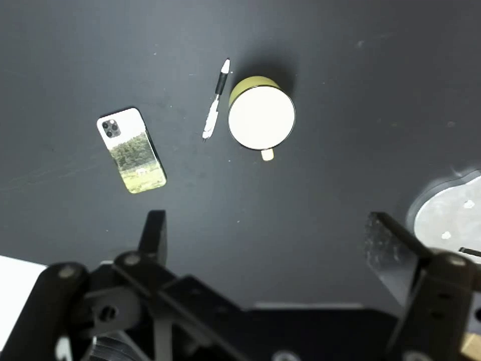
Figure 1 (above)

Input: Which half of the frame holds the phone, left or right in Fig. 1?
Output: Left
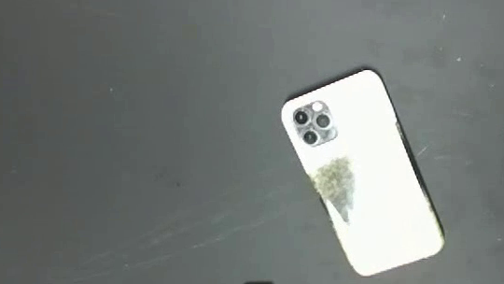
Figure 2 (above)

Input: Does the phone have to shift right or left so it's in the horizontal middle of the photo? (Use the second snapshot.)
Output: Left
